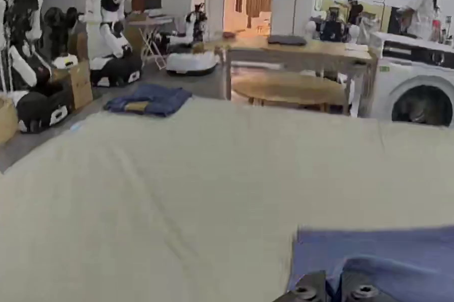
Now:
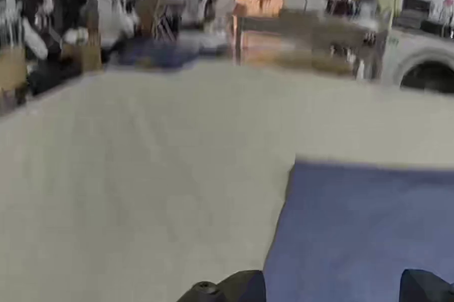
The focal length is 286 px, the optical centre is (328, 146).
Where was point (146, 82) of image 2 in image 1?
[141, 133]
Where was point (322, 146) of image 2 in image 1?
[323, 208]
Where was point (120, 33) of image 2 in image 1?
[109, 55]
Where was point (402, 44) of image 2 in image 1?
[393, 72]
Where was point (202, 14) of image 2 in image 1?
[190, 34]
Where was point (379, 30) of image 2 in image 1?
[370, 57]
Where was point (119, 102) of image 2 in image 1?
[116, 160]
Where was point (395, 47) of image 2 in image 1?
[387, 75]
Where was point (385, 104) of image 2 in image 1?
[381, 149]
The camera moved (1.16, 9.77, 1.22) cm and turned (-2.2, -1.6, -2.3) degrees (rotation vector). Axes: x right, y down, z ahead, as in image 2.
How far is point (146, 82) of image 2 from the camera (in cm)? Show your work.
In image 1: (141, 133)
Lens distortion: too large to triangulate
Estimated depth ≈ 70.6 cm
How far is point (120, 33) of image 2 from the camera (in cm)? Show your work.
In image 1: (109, 55)
Lens distortion: too large to triangulate
Estimated depth ≈ 284.3 cm
